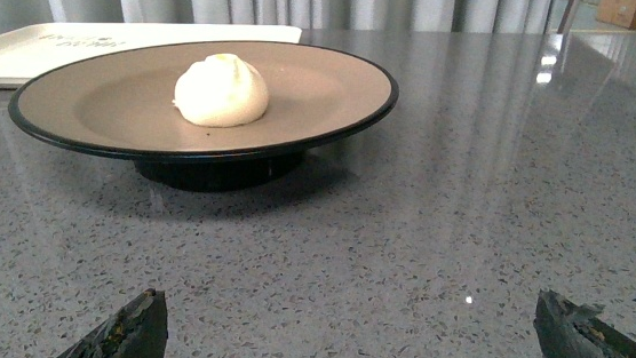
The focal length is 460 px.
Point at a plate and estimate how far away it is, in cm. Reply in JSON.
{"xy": [104, 105], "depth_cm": 29.5}
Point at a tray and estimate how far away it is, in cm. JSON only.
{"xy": [5, 60], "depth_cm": 51.3}
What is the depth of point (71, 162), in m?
0.29
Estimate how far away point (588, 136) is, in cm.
33.3
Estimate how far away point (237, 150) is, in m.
0.20
